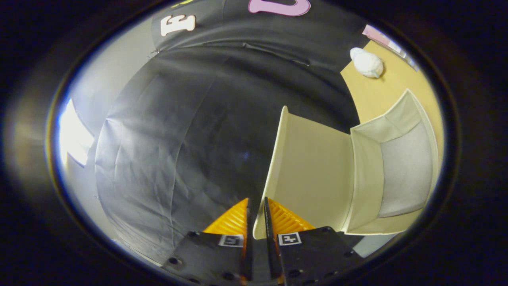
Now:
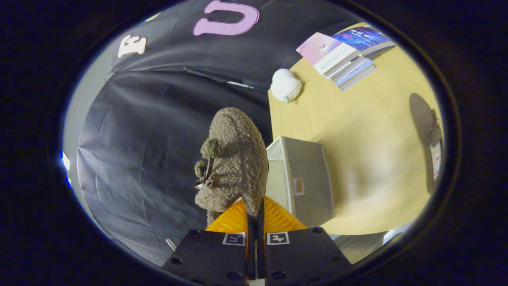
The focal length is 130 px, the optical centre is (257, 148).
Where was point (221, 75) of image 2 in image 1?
[286, 52]
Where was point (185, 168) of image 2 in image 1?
[246, 144]
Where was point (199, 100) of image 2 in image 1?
[266, 71]
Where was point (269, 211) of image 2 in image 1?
on the gripper
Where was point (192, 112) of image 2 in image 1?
[260, 81]
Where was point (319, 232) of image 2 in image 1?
on the gripper
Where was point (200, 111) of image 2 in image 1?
[269, 82]
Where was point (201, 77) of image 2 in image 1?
[265, 51]
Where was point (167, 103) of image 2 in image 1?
[227, 70]
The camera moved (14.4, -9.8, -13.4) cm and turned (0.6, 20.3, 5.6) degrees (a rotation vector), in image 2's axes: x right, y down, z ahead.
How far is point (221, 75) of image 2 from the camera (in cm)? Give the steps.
Match in image 1: (286, 52)
Lens distortion: too large to triangulate
Depth ≈ 68.2 cm
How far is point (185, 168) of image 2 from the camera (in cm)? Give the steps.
Match in image 1: (246, 144)
Lens distortion: too large to triangulate
Depth ≈ 51.6 cm
